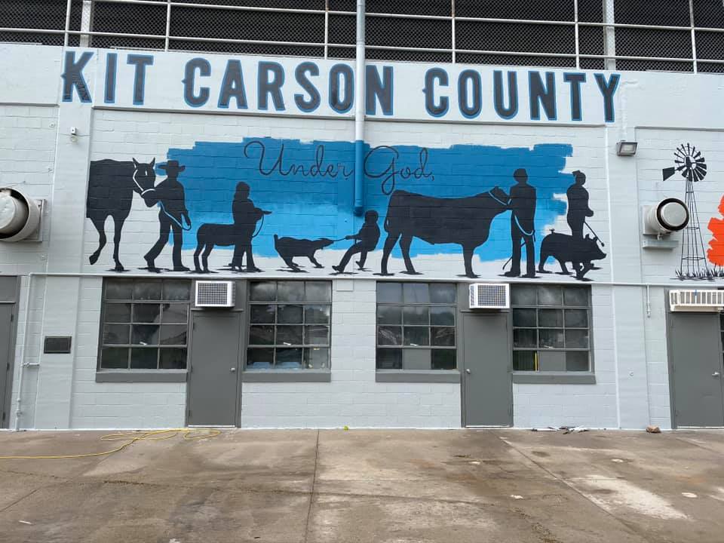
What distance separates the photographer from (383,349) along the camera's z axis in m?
9.12

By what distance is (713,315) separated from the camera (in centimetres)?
940

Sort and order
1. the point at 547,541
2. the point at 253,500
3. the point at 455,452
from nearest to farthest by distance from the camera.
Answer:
the point at 547,541 → the point at 253,500 → the point at 455,452

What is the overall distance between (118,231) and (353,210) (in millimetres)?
4220

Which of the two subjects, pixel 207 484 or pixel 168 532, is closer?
pixel 168 532

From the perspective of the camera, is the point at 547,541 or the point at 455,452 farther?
the point at 455,452

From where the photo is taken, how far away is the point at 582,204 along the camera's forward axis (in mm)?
9539

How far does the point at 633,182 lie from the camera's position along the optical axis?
9.58 meters

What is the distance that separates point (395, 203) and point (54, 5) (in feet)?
24.5

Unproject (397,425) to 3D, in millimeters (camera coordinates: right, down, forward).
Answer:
(618, 2718, 8883)

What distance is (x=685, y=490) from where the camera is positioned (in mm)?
5922

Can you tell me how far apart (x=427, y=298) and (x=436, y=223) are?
139cm

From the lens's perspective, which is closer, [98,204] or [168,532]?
[168,532]

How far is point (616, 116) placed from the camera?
384 inches

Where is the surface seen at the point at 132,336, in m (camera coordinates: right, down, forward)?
(-4.06, 1.15, 8.91)

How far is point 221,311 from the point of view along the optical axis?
891 cm

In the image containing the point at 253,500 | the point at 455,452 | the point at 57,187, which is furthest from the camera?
the point at 57,187

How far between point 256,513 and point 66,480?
2.70m

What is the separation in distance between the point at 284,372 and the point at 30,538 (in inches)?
186

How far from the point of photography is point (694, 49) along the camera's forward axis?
1019 centimetres

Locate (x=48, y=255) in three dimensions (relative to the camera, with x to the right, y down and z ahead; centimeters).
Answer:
(-549, -28, 883)

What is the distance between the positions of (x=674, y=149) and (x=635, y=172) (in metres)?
0.98

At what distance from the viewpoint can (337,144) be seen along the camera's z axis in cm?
940
